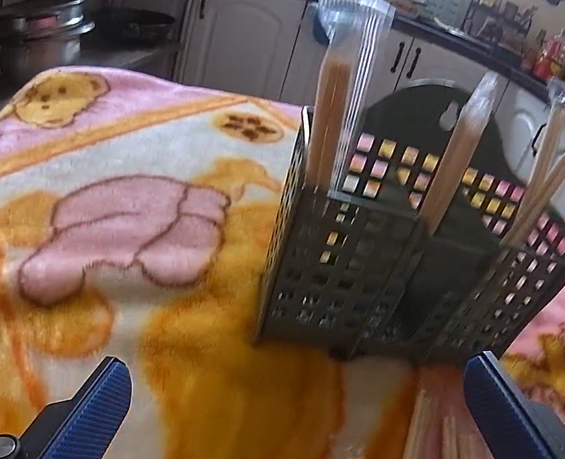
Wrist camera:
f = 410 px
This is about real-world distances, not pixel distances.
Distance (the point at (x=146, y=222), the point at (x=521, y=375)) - 0.310 m
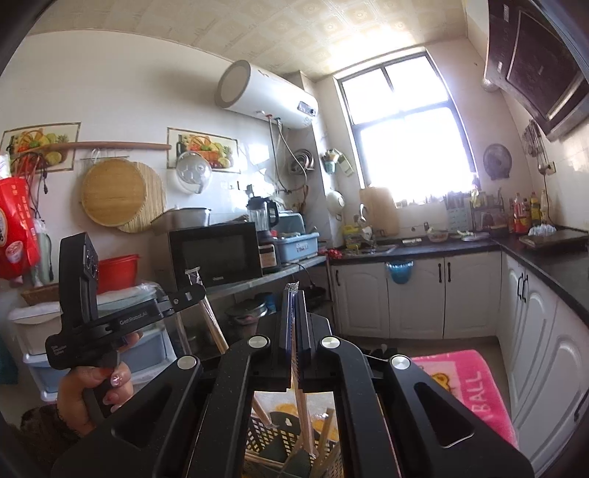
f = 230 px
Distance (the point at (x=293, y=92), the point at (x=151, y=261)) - 1.590 m
